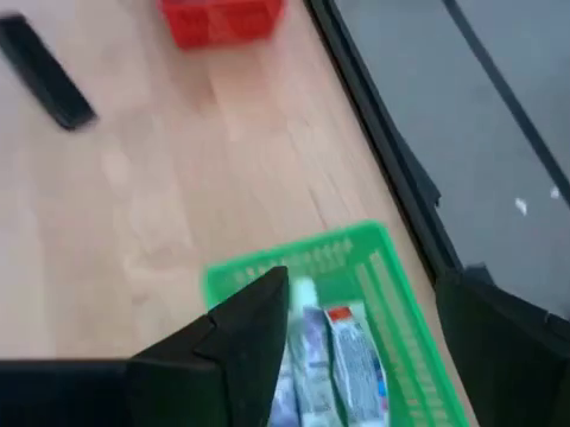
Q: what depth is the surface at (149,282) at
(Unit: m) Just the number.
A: 0.265
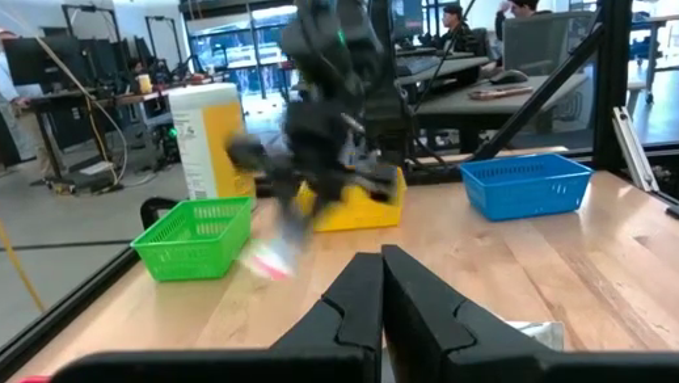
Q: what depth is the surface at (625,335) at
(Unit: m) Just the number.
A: 0.343
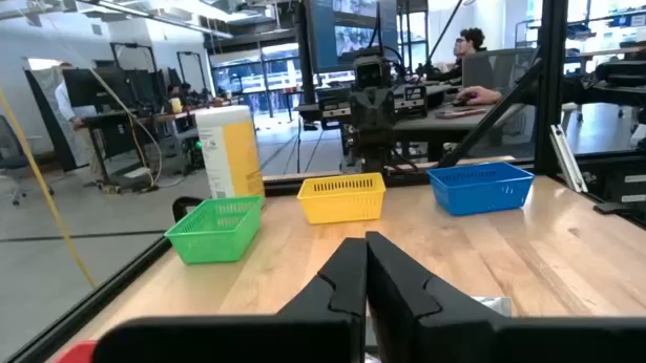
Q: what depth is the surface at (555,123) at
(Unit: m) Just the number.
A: 0.656
